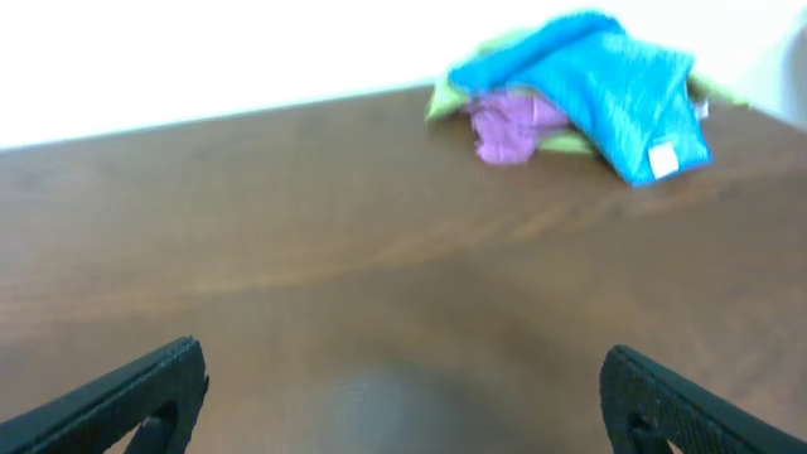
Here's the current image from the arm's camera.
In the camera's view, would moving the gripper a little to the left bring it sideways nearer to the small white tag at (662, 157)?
no
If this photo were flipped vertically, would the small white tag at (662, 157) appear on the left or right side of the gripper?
right
